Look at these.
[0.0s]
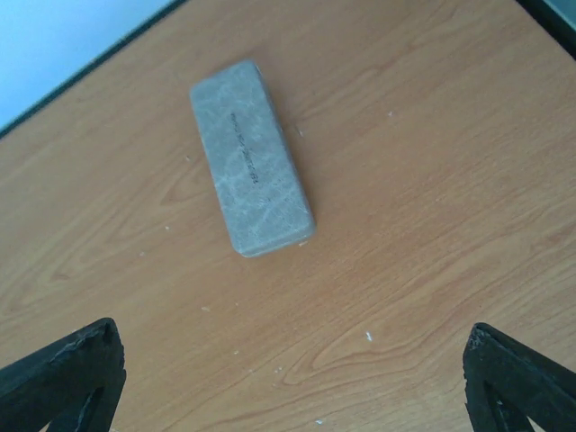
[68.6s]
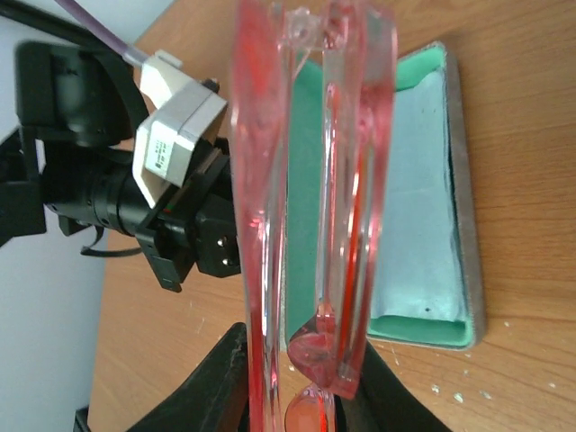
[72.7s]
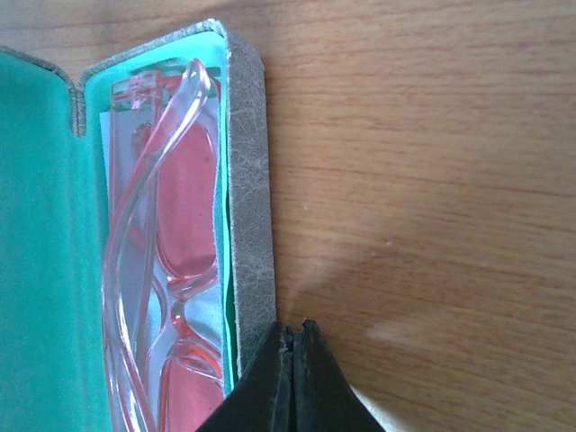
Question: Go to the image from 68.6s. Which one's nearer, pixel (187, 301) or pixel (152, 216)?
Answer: pixel (152, 216)

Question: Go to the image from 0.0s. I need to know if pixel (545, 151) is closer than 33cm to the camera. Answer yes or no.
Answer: yes

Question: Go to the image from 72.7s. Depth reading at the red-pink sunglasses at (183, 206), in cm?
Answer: 10.7cm

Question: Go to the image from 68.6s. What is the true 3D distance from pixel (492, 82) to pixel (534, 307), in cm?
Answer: 11.5cm

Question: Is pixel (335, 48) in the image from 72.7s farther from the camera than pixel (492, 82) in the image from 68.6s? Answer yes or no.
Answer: no

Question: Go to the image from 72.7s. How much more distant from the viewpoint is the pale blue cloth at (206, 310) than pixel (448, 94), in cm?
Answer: 2.8cm

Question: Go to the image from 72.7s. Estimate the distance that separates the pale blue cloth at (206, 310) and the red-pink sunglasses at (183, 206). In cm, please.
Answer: 3.2cm

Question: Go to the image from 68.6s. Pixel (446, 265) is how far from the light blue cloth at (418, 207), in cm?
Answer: 3.6cm

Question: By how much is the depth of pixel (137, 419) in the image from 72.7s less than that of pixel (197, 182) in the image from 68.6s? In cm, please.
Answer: 10.2cm

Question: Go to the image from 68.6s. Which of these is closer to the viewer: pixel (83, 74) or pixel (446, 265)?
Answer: pixel (446, 265)

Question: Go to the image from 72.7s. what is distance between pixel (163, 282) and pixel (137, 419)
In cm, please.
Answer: 5.2cm

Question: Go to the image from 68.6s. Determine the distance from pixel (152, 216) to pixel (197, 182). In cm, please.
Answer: 3.5cm

